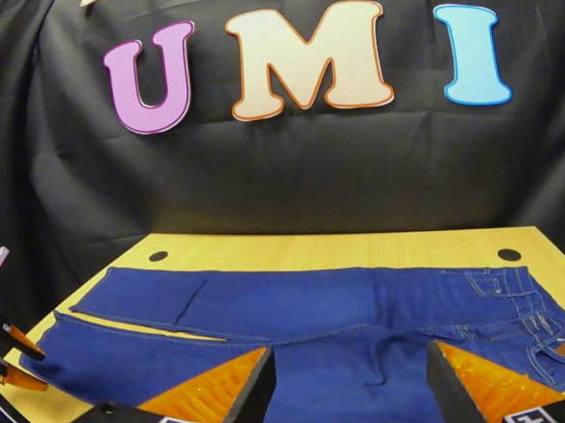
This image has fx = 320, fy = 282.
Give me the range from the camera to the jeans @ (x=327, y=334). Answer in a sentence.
The range from the camera to the jeans @ (x=327, y=334) is 41.6 centimetres.
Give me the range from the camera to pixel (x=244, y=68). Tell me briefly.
The range from the camera to pixel (x=244, y=68) is 65.3 centimetres.
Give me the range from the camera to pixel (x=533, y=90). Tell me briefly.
The range from the camera to pixel (x=533, y=90) is 51.4 centimetres.
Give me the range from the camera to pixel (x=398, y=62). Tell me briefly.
The range from the camera to pixel (x=398, y=62) is 58.6 centimetres.
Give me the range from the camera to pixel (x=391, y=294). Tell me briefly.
The range from the camera to pixel (x=391, y=294) is 49.3 centimetres.
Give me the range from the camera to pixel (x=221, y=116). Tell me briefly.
The range from the camera to pixel (x=221, y=116) is 71.8 centimetres.
